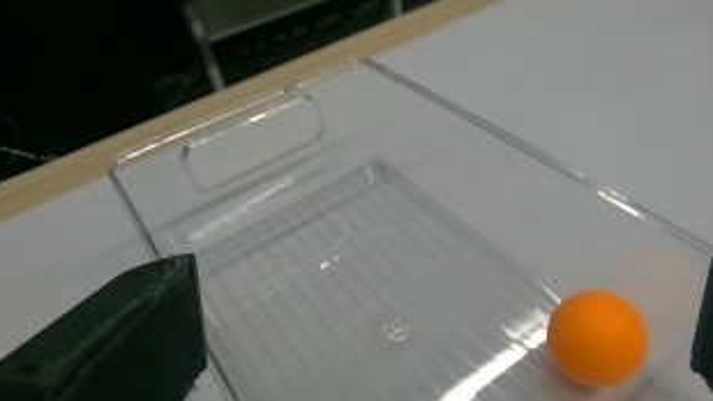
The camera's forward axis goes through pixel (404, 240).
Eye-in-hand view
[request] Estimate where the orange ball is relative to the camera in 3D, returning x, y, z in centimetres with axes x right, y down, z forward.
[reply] 7.7, 3.5, 19.9
